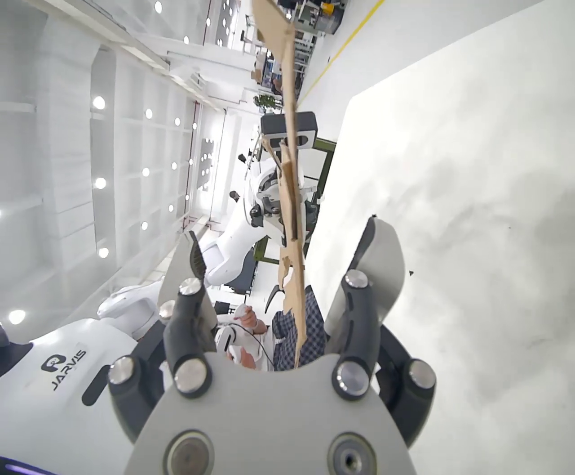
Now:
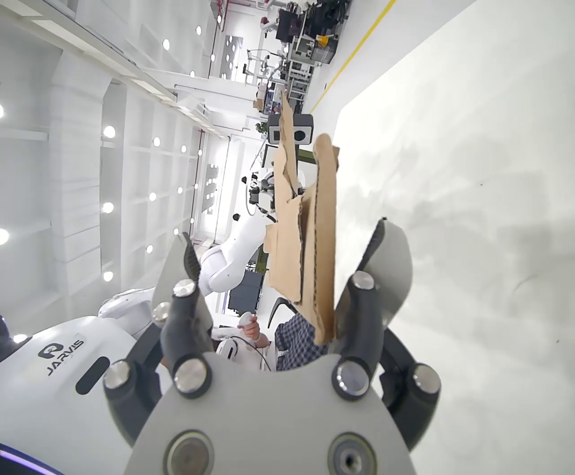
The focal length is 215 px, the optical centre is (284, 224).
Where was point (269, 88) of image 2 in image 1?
[268, 57]
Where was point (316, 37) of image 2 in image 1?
[321, 4]
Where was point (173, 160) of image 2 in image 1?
[166, 133]
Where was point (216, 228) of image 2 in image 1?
[212, 205]
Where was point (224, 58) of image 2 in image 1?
[220, 22]
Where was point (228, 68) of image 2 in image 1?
[225, 33]
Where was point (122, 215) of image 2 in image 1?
[115, 191]
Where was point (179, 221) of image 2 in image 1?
[174, 198]
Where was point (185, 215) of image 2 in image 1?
[180, 191]
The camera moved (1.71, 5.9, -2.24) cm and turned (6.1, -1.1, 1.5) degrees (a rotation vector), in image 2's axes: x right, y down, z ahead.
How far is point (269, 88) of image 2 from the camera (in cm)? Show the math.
Same point in image 1: (268, 57)
Lens distortion: small
With the camera's turn undone = (268, 57) rotated by (-6.1, 1.1, -1.5) degrees = (269, 92)
Shift in y = 92 - 88 = 4 px, too small to triangulate
Depth by eye ≈ 426.1 cm
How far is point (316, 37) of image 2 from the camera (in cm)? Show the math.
Same point in image 1: (321, 4)
Lens distortion: too large to triangulate
Depth by eye ≈ 260.7 cm
